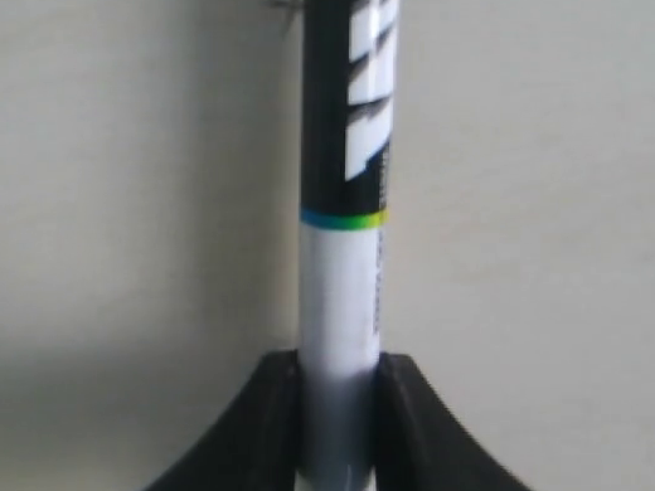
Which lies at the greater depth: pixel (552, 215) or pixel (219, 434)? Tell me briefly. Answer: pixel (552, 215)
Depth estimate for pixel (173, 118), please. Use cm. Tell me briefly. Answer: 11.3 cm.
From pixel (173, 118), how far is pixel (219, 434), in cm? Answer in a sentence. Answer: I'd say 5.7 cm.
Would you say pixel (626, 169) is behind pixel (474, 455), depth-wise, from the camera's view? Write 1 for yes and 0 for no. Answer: 1
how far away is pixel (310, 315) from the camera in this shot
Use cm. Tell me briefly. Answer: Somewhere near 10.2 cm.
